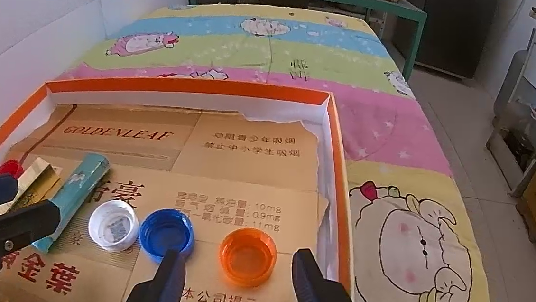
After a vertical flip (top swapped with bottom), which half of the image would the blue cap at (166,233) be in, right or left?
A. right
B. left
B
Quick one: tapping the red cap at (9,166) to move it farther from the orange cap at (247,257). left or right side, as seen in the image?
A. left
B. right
B
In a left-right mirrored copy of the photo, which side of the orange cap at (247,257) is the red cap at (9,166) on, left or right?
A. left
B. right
B
